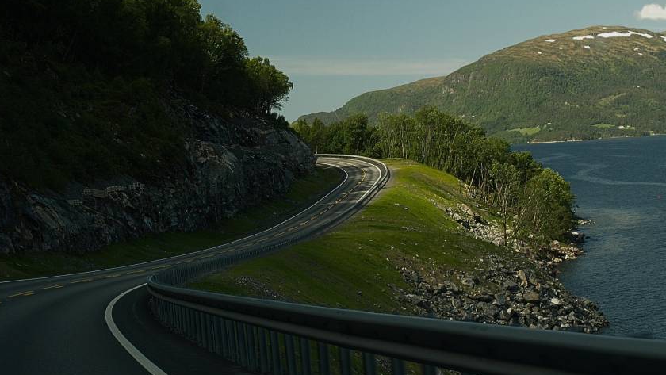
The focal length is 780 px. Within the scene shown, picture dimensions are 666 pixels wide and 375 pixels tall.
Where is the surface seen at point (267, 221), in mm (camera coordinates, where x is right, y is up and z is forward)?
(-6511, -3395, 78861)

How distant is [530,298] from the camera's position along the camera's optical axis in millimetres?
60021

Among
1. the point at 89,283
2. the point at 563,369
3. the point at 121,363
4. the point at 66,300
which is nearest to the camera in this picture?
the point at 563,369

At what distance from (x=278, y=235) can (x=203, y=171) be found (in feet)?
33.2

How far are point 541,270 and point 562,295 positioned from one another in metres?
12.2

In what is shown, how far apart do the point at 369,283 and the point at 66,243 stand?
1918cm

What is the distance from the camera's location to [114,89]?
74.2 metres

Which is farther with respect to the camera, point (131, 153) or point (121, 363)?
point (131, 153)

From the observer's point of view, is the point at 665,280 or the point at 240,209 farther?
the point at 240,209

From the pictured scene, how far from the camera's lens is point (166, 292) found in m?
18.1

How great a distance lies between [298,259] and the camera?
47386 mm

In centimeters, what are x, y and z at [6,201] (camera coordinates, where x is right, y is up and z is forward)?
(-1884, -80, 4646)

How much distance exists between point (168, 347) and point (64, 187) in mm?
42249

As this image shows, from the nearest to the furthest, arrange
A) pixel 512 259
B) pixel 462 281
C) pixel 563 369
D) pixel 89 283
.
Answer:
1. pixel 563 369
2. pixel 89 283
3. pixel 462 281
4. pixel 512 259

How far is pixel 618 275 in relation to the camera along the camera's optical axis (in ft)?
230

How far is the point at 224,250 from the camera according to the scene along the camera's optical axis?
56923 mm

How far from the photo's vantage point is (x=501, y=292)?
6197 centimetres

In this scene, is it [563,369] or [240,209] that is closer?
[563,369]

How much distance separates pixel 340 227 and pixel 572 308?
2061cm

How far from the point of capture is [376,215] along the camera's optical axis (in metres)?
77.8

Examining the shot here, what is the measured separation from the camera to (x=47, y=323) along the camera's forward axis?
1889 cm

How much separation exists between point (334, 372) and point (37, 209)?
33.6m

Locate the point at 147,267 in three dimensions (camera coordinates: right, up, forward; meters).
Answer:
(-10.69, -4.62, 46.17)
